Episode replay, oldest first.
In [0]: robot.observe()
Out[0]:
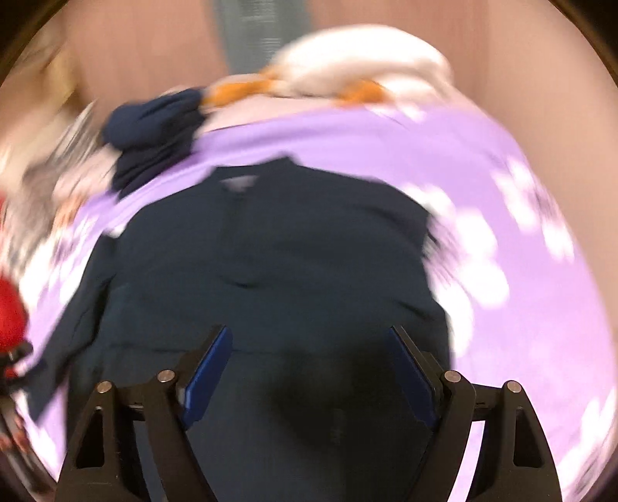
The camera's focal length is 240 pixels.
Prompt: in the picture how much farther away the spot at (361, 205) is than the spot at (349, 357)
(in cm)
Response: 11.8 centimeters.

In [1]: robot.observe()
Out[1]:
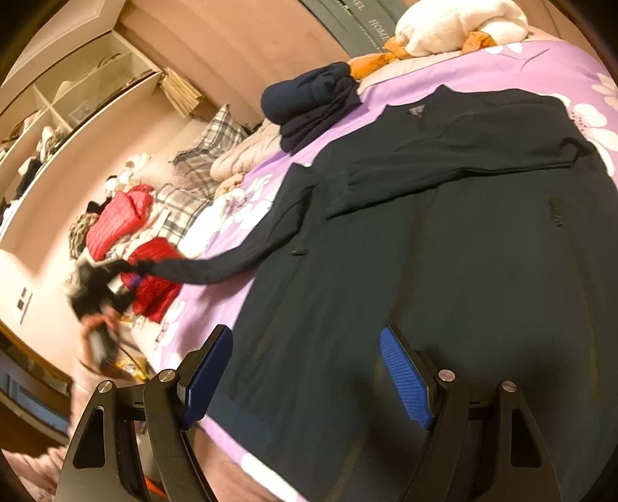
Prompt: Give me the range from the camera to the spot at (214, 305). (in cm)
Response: 44.6 centimeters.

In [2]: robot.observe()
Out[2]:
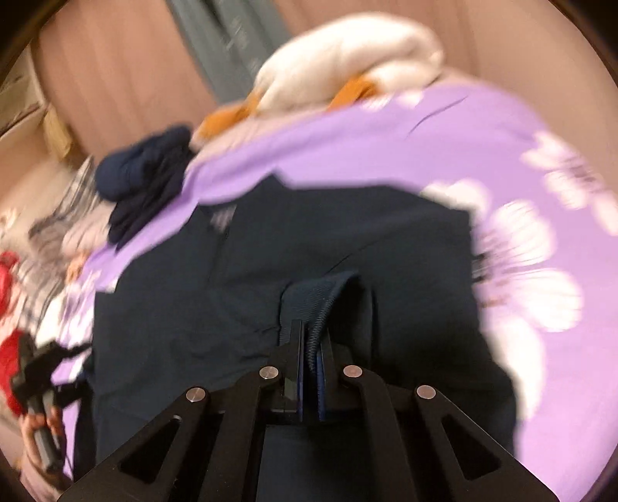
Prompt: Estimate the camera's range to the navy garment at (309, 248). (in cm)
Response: 24.5 centimeters.

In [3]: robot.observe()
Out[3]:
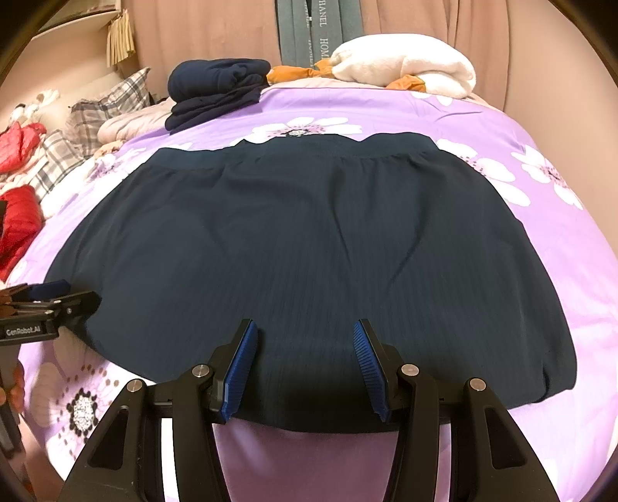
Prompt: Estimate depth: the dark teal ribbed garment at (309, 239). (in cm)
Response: 16.0 centimeters.

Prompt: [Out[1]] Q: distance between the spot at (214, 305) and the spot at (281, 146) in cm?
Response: 55.3 centimeters.

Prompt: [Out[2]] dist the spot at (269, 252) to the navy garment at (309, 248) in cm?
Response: 5.0 centimeters.

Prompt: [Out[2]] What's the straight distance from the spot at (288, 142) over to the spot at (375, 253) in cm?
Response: 35.0 centimeters.

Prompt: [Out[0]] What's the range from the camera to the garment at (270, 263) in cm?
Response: 27.8 centimeters.

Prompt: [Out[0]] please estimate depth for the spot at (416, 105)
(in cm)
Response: 45.6 centimeters.

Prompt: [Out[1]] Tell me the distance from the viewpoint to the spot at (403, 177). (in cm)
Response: 26.8 centimeters.

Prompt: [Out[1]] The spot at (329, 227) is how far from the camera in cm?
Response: 31.4 centimeters.

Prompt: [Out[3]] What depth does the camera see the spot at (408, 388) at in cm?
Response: 6.9 centimeters.

